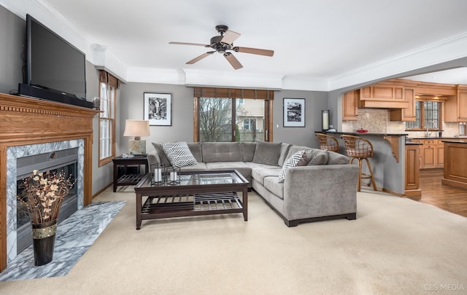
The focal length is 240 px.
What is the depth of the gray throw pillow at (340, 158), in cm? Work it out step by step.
Edge pixels: (328, 157), (350, 158)
Actual size ≈ 27.5 cm
Apparent size = √((350 − 328)² + (158 − 157)²) = 22 px
Distance from the camera = focal length × actual size ÷ apparent size = 240 × 27.5 ÷ 22 = 300.0 cm
